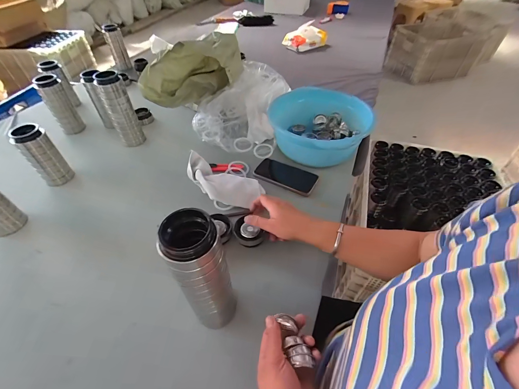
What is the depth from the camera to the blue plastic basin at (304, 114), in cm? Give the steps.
Edges: (268, 118), (374, 118)
Physical size across the line of sight ≈ 31.3 cm
Size in the image = 374 − 268 = 106 px
Focal length ≈ 250 px
Distance from the camera = focal length × physical size ÷ size in the image = 250 × 31.3 ÷ 106 = 73.8 cm
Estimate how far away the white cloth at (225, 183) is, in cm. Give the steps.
Edges: (189, 158), (264, 193)
Physical size across the line of sight ≈ 20.9 cm
Size in the image = √((264 − 189)² + (193 − 158)²) = 83 px
Distance from the camera = focal length × physical size ÷ size in the image = 250 × 20.9 ÷ 83 = 63.0 cm
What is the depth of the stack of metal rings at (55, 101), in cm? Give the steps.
Edges: (41, 74), (77, 133)
Physical size across the line of sight ≈ 22.2 cm
Size in the image = √((77 − 41)² + (133 − 74)²) = 69 px
Distance from the camera = focal length × physical size ÷ size in the image = 250 × 22.2 ÷ 69 = 80.4 cm
